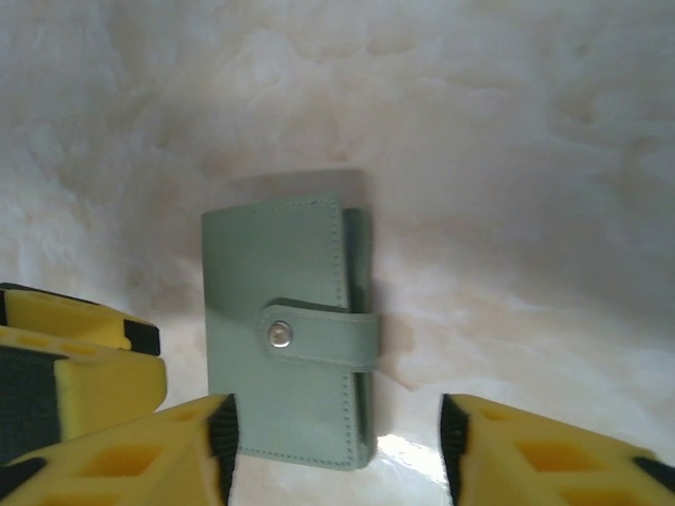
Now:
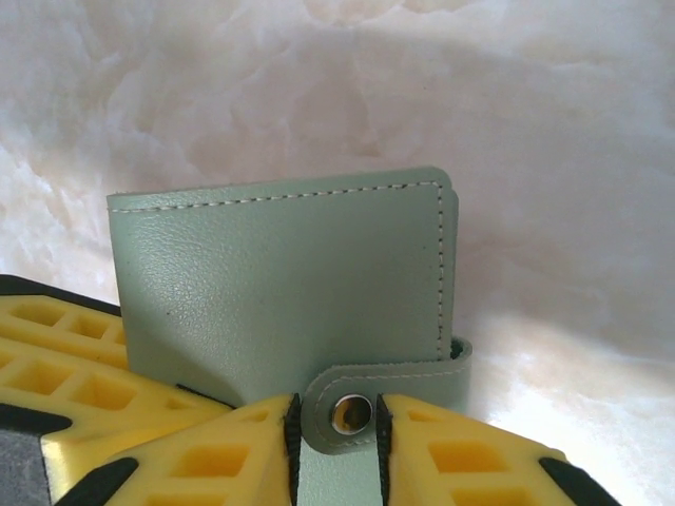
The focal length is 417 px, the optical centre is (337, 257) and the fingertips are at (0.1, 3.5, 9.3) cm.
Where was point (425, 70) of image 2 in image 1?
[381, 95]
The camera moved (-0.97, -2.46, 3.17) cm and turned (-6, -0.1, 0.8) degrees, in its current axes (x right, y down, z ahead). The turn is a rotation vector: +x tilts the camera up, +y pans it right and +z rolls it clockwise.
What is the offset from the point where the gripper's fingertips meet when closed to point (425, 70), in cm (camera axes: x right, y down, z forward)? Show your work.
Match in image 1: (381, 95)
Lens distortion: small
Corrected for the turn = (381, 95) rotated by (6, 0.1, -0.8) degrees = (381, 42)
Disparity in x = 381 − 425 = -44 px
Pixels from centre = 381 − 337 = 44 px
Depth = (focal length × move right − pixels from centre × move ahead) ÷ disparity = (417 × (-0.97) − 44 × 3.17) ÷ (-44) = (-404.49 − 139.48) ÷ (-44) = -543.97 ÷ (-44) = 12.4 cm
Right of the camera = (x − centre x) × depth ÷ focal length = (425 − 337) × 12.4 ÷ 417 = 2.6 cm
Down from the camera = (y − centre y) × depth ÷ focal length = (70 − 257) × 12.4 ÷ 417 = -5.6 cm
Offset = (right, down, depth) − fingertips = (2.6, -5.6, 12.4) − (0.1, 3.5, 9.3) = (2.5, -9.1, 3.1) cm
If I closed now, would that point be between the fingertips? no
